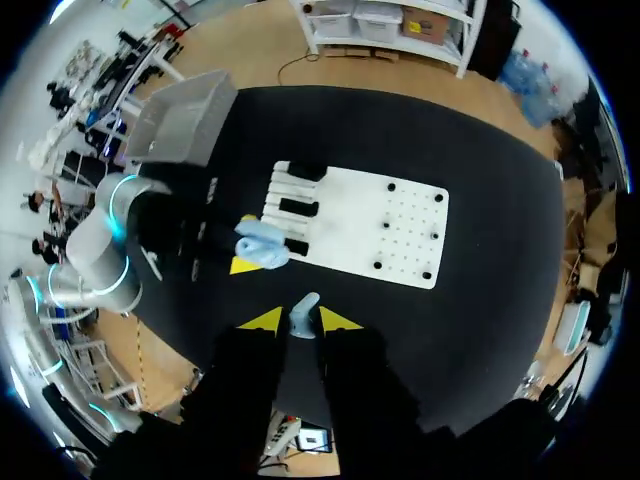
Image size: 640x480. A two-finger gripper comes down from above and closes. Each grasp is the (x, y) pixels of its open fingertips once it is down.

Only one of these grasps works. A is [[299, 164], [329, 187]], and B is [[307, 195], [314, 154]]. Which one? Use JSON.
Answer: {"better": "B", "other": "finger_hits_object"}

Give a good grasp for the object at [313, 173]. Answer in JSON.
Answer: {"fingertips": [[305, 187], [313, 161]]}

